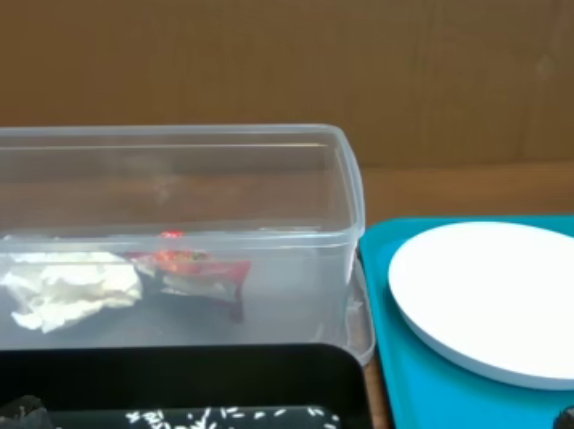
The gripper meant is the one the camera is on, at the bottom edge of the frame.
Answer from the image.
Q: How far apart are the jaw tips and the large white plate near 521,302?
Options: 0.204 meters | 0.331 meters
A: 0.331 meters
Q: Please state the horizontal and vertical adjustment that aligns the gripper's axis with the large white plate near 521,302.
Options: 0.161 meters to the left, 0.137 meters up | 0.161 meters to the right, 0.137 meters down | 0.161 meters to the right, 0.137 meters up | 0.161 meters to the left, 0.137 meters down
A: 0.161 meters to the right, 0.137 meters down
